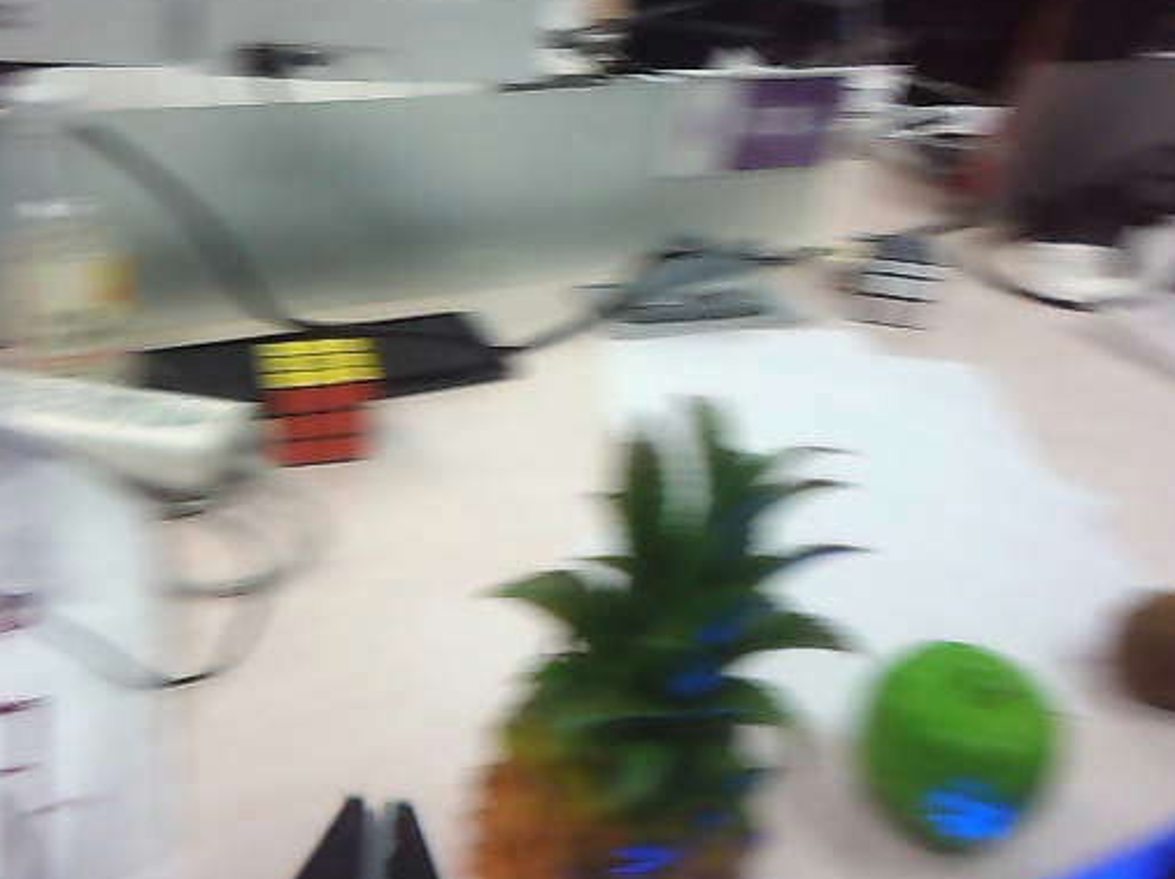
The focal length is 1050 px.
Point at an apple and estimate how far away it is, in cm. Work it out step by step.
Location: (959, 745)
Opposite edges: (908, 835), (999, 654)
Apparent size = √((999 - 908)² + (835 - 654)²) = 203 px
Real size ≈ 8.3 cm
Distance from the camera = focal length × real size / apparent size = 1050 × 8.3 / 203 = 42.9 cm
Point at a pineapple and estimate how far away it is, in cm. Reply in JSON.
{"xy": [613, 859], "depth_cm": 31.9}
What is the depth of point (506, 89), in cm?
81.5
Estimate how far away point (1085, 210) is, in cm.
105.7
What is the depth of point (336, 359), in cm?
64.7
